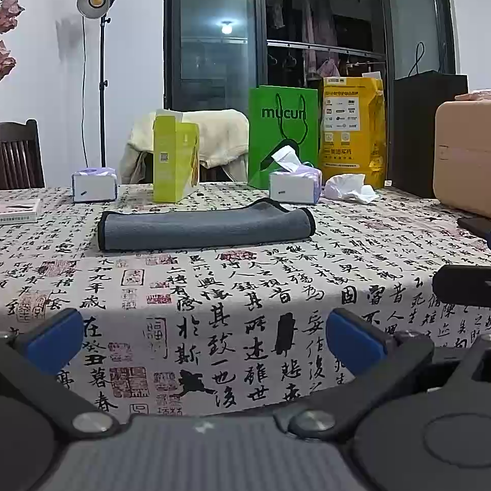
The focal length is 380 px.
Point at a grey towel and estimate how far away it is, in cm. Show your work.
Location: (205, 226)
Edges: (97, 235), (313, 216)
Size in pixels = √((313 - 97)² + (235 - 216)²) = 217 px
Actual size ≈ 28.8 cm
Depth = focal length · actual size / size in pixels = 380 · 28.8 / 217 = 50.4 cm
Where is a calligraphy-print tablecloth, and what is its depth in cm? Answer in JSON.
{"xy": [208, 301], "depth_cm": 33.2}
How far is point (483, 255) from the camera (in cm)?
42.0
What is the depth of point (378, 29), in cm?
322.3
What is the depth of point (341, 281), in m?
0.365
